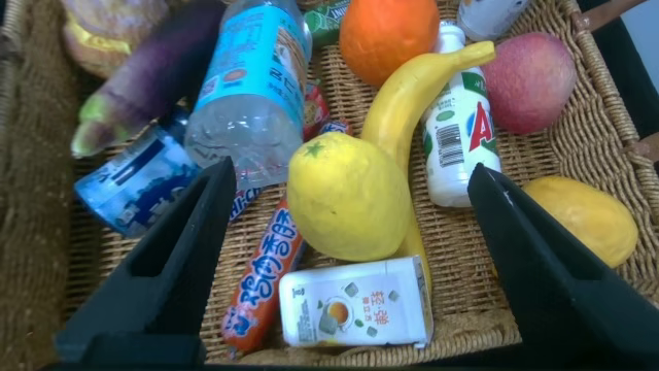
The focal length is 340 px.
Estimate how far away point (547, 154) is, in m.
0.29
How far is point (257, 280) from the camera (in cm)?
20.2
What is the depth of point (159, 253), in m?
0.09
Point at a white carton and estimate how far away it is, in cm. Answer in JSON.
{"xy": [355, 304], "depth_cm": 17.6}
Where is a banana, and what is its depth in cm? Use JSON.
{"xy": [413, 87], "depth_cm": 23.0}
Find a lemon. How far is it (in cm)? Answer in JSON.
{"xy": [348, 191], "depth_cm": 15.6}
